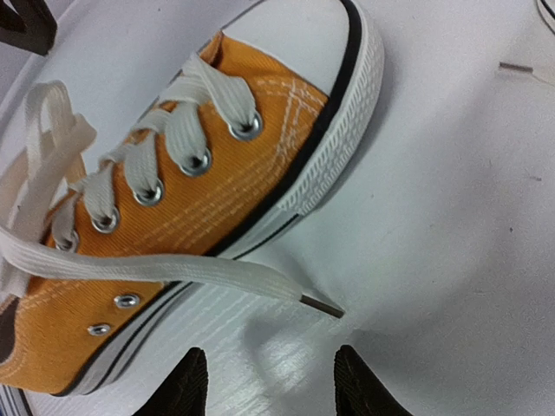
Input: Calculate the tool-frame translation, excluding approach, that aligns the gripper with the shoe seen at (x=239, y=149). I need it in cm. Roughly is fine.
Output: left: 1 centimetre, up: 7 centimetres
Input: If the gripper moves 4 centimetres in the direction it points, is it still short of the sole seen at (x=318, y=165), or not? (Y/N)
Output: N
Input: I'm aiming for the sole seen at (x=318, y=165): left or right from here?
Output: right
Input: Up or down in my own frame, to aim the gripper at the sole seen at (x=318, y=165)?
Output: up
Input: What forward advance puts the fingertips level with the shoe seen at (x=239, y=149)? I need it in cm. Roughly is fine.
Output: 2 centimetres
